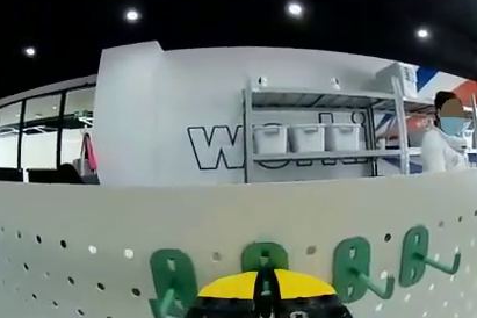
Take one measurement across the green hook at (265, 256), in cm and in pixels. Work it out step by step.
True span ≈ 2.4 cm
Endpoints: (241, 256), (287, 256)
Span in pixels = 287 − 241 = 46 px
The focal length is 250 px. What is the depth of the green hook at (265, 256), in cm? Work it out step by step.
Depth = focal length × true span / span in pixels = 250 × 2.4 / 46 = 13.0 cm
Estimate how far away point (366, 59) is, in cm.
283.2
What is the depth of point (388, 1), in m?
2.034
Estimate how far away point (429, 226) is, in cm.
13.7
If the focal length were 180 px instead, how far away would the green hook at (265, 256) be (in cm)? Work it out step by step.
Depth = focal length × true span / span in pixels = 180 × 2.4 / 46 = 9.4 cm
